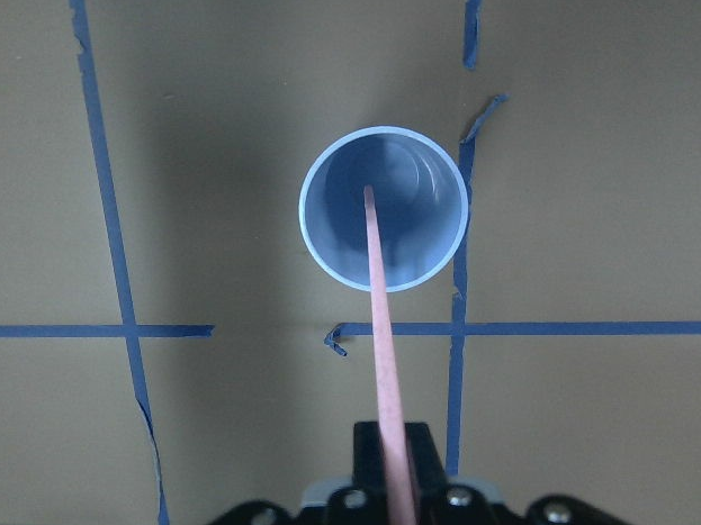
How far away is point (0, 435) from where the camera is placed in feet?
1.401

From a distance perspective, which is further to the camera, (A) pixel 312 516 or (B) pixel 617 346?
(B) pixel 617 346

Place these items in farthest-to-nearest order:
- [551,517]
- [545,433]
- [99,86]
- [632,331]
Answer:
[545,433]
[632,331]
[99,86]
[551,517]

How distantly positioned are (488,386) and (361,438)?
26.4 centimetres

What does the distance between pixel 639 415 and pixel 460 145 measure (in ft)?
0.806

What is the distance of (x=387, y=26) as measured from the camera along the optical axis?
0.313 meters

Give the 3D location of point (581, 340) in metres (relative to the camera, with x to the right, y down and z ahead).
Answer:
(0.165, 0.056, 0.370)

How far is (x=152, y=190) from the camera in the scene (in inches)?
13.96

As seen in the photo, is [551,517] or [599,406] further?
[599,406]

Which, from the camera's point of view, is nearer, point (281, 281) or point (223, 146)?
point (223, 146)

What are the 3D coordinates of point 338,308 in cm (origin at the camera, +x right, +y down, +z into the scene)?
(-0.9, 3.3, 37.4)

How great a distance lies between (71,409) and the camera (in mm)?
415

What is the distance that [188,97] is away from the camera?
33.4 centimetres

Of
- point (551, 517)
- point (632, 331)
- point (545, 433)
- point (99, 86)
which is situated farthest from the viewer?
point (545, 433)

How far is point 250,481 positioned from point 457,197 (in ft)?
1.006

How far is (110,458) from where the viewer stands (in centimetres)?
42.7

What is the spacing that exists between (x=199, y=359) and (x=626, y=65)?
35.0 centimetres

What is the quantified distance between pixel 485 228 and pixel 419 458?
0.782ft

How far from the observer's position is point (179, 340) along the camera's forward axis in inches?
15.33

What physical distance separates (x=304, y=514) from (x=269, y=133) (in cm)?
26.6

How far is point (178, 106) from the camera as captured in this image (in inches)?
13.23

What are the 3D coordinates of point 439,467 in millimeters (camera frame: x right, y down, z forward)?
(22, 51, 129)

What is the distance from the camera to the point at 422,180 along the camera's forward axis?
1.092 feet
